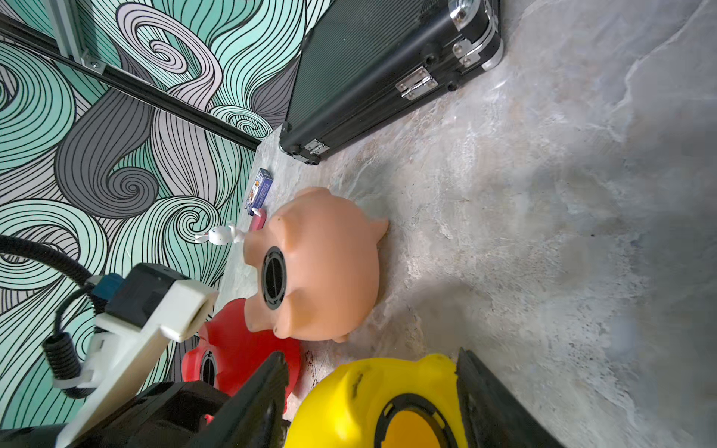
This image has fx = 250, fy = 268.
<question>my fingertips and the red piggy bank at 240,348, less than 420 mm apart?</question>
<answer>yes</answer>
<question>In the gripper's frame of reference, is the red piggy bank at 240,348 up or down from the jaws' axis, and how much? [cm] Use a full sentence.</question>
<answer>The up/down offset of the red piggy bank at 240,348 from the tool axis, in the end effector's frame, is 12.4 cm down.</answer>
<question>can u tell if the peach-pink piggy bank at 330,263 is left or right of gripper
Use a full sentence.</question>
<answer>Relative to the gripper, the peach-pink piggy bank at 330,263 is on the left.</answer>
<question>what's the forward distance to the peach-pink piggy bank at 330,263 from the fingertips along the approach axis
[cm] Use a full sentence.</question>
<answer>Along the gripper's pointing direction, the peach-pink piggy bank at 330,263 lies ahead of the fingertips by 8.2 cm.</answer>
